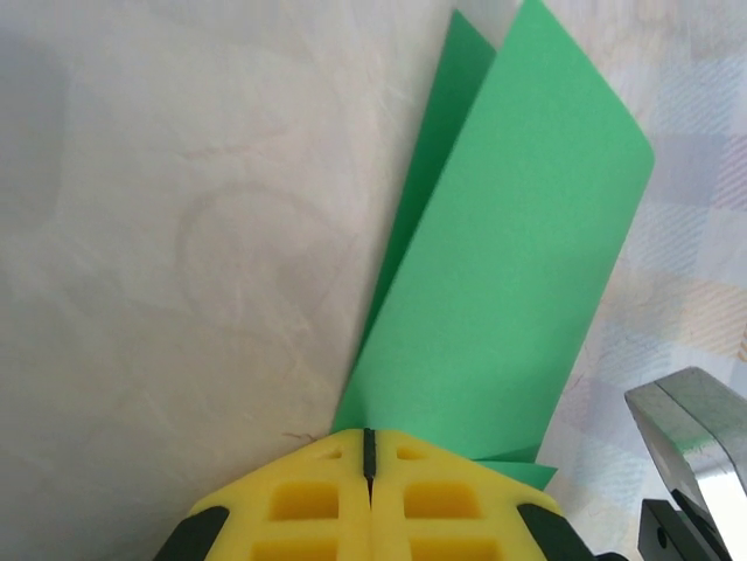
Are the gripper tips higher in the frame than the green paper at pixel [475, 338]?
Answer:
No.
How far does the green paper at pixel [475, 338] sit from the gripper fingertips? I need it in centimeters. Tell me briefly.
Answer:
3.8 cm in a straight line.
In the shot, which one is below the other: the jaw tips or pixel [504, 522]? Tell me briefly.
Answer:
In the shot, pixel [504, 522] is below the jaw tips.
